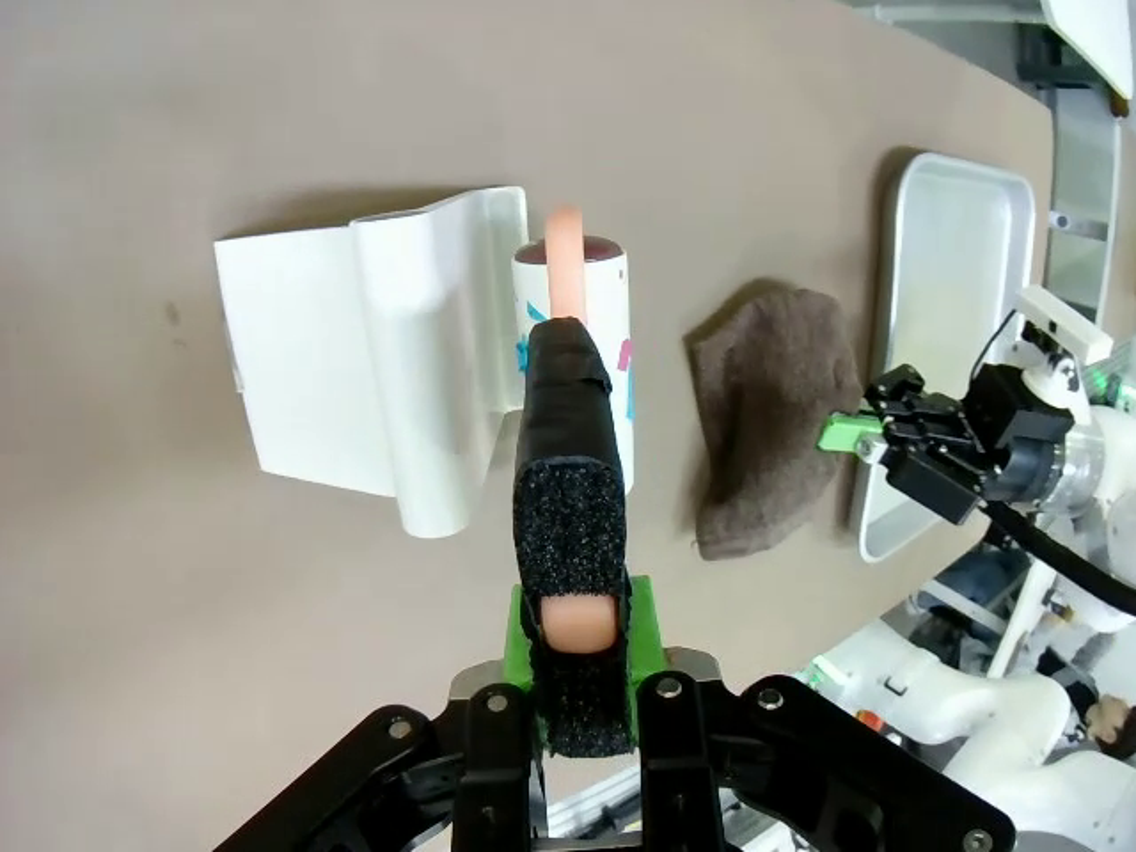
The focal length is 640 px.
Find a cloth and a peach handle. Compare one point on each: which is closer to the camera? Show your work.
Cloth: at (767, 418), depth ≈ 37.8 cm
Peach handle: at (565, 242), depth ≈ 16.0 cm
Compare the depths: 16.0 < 37.8
Answer: peach handle
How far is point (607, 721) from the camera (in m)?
0.117
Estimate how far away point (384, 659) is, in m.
0.336
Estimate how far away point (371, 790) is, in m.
0.090
